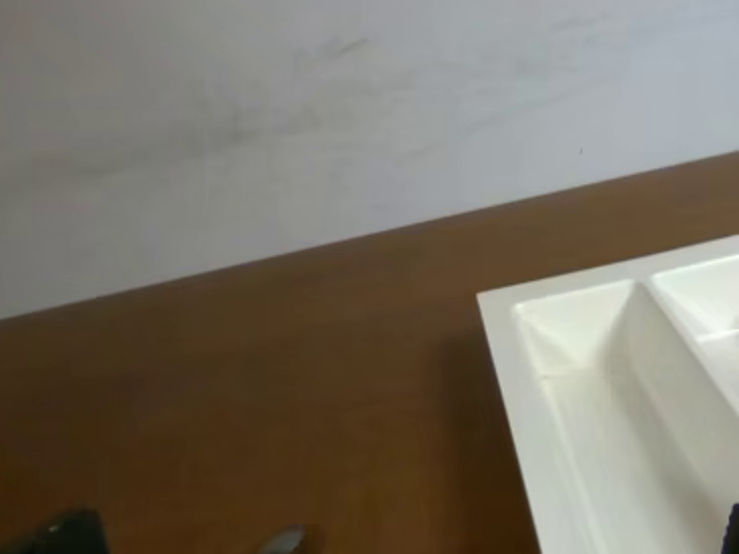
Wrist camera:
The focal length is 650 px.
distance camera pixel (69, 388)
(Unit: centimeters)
52.1 cm.

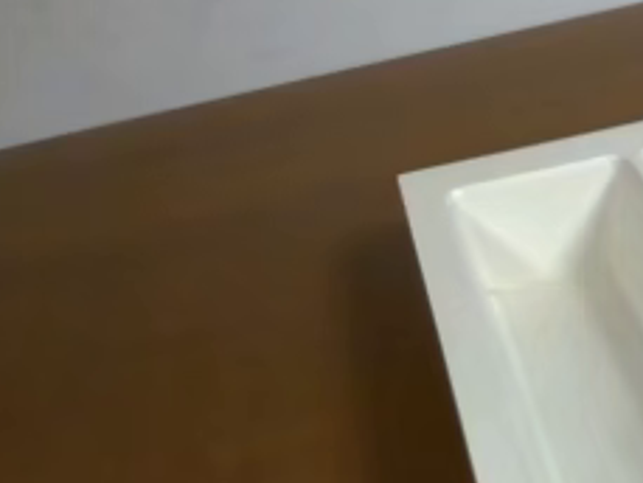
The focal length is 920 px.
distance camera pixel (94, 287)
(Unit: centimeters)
45.9 cm.

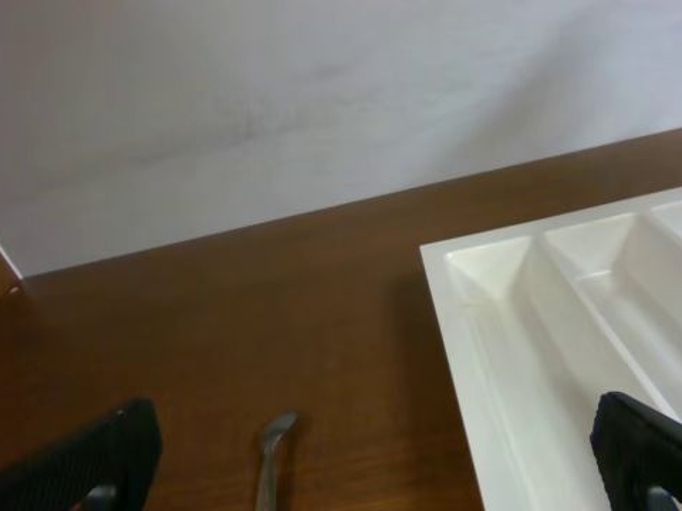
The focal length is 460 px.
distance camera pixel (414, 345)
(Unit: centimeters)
35.6 cm.

